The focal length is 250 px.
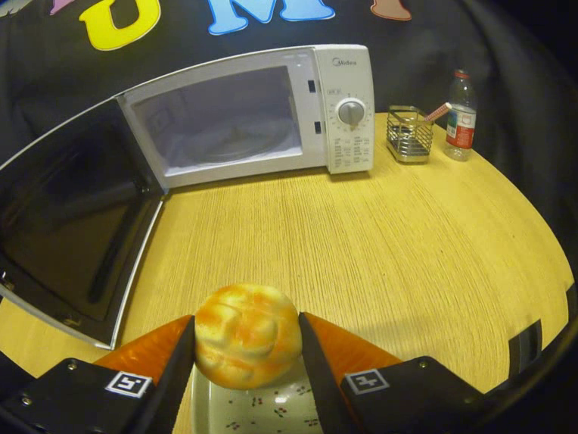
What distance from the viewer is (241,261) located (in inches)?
12.01

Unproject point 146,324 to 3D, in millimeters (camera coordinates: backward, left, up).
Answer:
(-238, 168, -152)

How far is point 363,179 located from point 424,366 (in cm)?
37.5

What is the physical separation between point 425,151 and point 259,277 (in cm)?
39.4

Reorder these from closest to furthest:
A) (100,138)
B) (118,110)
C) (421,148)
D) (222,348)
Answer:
(222,348), (100,138), (118,110), (421,148)

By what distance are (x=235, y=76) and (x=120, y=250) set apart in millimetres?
334

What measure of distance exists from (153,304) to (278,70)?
402 mm

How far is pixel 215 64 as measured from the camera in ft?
0.854

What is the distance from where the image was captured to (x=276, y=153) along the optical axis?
0.422m

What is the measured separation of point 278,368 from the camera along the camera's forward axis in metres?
0.107

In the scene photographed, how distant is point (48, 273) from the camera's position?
0.138 meters

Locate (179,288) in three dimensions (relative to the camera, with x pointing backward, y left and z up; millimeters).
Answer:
(-280, 136, -104)

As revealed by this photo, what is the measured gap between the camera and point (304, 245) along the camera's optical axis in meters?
0.315

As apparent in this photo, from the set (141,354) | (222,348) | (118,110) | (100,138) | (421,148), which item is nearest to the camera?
(141,354)

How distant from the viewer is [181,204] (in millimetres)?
423

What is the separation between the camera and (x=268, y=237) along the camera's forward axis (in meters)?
0.333

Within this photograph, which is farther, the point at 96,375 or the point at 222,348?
the point at 222,348

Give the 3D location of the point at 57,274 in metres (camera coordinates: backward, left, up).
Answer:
(-0.152, 0.215, -0.063)

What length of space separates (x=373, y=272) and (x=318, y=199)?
161 millimetres

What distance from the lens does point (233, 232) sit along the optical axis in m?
0.348

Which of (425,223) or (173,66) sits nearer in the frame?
(425,223)

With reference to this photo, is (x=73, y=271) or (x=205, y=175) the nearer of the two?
(x=73, y=271)

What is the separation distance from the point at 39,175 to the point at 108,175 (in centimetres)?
13.3
